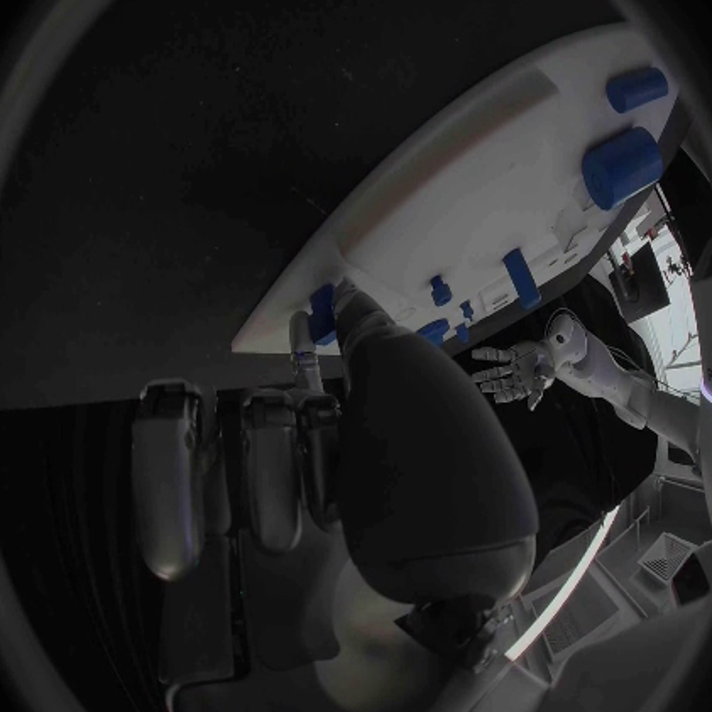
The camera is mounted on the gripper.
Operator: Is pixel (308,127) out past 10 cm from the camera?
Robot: No.
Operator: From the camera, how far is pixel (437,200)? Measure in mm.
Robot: 84 mm.
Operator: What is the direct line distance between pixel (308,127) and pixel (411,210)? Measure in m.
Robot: 0.048 m.
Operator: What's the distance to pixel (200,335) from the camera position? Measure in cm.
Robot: 14.1 cm.
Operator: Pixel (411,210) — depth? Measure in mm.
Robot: 86 mm.
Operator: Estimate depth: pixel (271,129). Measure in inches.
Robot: 2.4 in.
